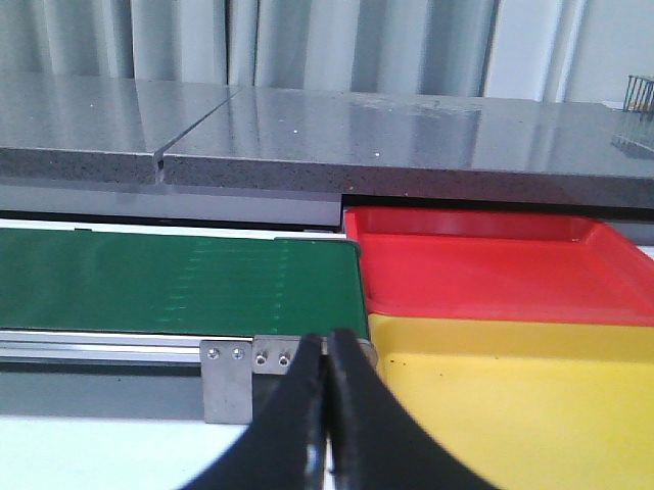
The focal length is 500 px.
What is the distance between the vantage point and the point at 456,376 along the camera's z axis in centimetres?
39.8

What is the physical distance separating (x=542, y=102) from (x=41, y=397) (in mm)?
1103

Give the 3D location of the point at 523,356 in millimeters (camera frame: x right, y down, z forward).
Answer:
(166, 103, 421)

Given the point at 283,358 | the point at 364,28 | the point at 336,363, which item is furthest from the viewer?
the point at 364,28

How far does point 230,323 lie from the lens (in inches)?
13.31

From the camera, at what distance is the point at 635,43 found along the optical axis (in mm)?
1105

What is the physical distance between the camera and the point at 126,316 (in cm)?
33.8

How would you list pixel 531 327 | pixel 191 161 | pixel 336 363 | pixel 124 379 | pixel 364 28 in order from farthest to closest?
pixel 364 28, pixel 191 161, pixel 531 327, pixel 124 379, pixel 336 363

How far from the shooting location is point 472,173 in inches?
23.72

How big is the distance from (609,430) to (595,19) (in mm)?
1024

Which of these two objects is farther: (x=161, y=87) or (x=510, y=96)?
(x=510, y=96)

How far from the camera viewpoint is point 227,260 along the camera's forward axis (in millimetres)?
418

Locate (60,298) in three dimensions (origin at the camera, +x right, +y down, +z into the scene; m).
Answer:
(-0.184, 0.046, 0.355)

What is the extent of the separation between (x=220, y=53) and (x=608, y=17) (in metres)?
0.851

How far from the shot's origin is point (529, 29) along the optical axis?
111.7 centimetres

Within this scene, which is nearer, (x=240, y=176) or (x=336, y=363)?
(x=336, y=363)

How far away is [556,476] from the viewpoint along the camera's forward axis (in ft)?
1.035

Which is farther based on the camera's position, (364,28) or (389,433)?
(364,28)

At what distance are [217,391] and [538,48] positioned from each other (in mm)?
1091

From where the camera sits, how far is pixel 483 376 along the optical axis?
0.399 metres

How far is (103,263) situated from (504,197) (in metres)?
0.453

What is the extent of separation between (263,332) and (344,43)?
3.170 ft

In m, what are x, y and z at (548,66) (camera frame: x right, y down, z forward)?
(0.501, -0.372, 1.133)
